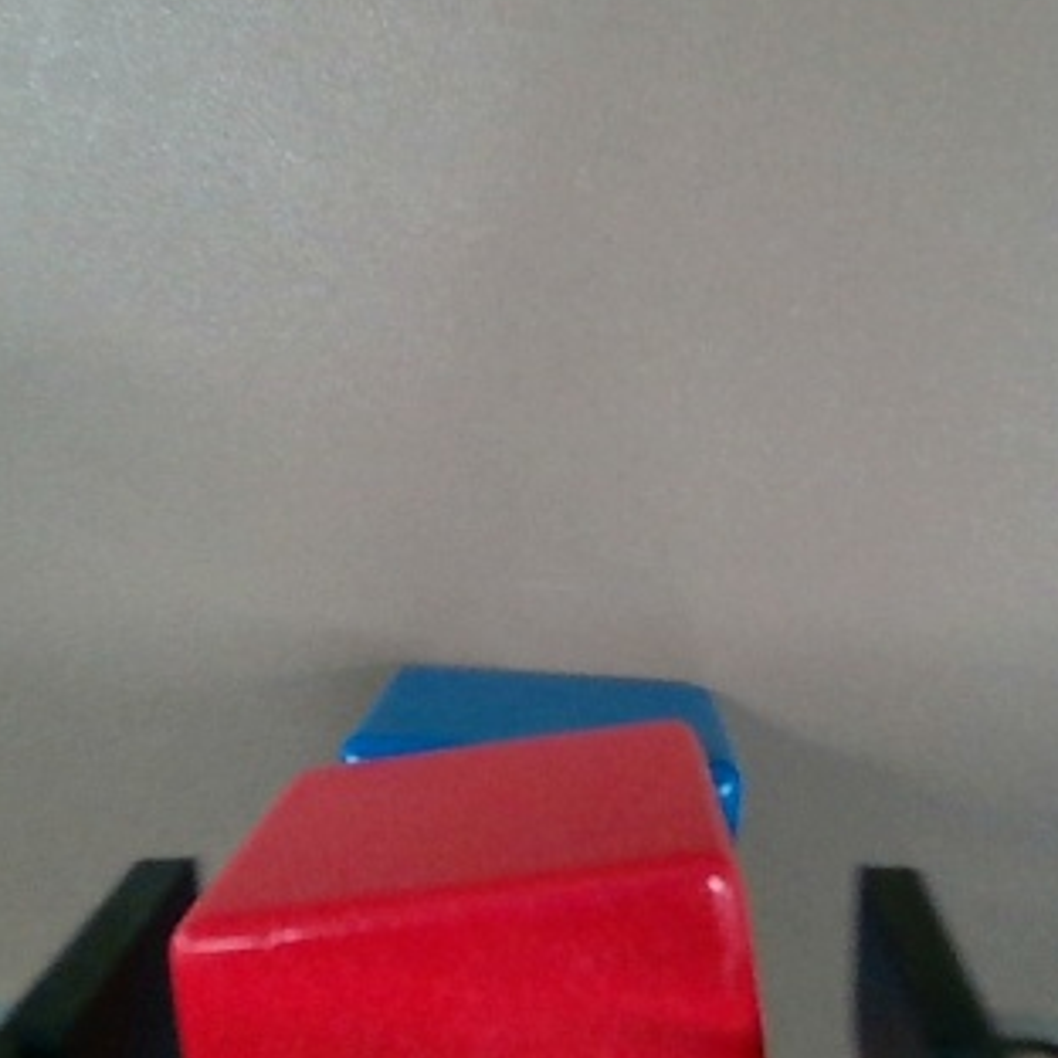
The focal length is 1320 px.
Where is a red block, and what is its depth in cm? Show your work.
Pixel: (462, 978)
Edge pixels: (185, 1047), (754, 980)
Size in pixels = sqrt((754 - 185)^2 + (1047 - 980)^2) = 573 px
Actual size: about 4.9 cm
Depth = focal length * actual size / size in pixels = 1320 * 4.9 / 573 = 11.3 cm
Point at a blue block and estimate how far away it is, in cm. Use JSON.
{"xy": [439, 707], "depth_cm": 18.8}
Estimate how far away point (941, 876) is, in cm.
21.1
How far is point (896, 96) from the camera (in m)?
0.207
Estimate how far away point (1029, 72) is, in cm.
20.7
